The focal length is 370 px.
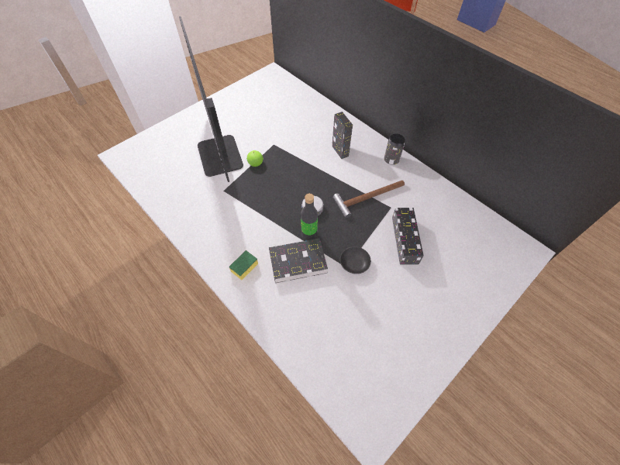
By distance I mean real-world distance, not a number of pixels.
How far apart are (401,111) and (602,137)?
28.49 inches

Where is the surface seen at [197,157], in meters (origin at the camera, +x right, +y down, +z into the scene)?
(-0.501, -0.333, 1.646)

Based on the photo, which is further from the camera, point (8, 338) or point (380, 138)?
point (380, 138)

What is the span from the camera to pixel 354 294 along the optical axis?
1.298m

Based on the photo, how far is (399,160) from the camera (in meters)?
1.617

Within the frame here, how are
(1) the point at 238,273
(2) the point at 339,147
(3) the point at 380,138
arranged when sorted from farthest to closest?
(3) the point at 380,138 → (2) the point at 339,147 → (1) the point at 238,273

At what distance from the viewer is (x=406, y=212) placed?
140.5cm

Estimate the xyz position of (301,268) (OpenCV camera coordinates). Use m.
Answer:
(-0.032, 0.128, 1.313)

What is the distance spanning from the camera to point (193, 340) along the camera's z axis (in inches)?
79.65

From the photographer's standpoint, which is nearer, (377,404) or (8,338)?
(377,404)

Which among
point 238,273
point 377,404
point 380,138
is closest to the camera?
point 377,404

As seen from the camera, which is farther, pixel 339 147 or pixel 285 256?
pixel 339 147

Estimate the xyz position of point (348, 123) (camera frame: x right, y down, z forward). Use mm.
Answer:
(156, -442, 1502)

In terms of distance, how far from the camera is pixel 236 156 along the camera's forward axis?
163.9cm

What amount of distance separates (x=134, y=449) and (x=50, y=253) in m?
1.319

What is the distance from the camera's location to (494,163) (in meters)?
1.379

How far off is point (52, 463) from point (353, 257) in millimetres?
1703

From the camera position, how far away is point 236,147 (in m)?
1.667

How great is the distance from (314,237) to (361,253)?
0.615 ft

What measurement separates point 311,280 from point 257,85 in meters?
1.144

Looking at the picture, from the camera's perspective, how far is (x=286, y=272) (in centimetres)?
130.5

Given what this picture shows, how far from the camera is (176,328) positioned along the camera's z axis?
205.8cm

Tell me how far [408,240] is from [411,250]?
42 millimetres
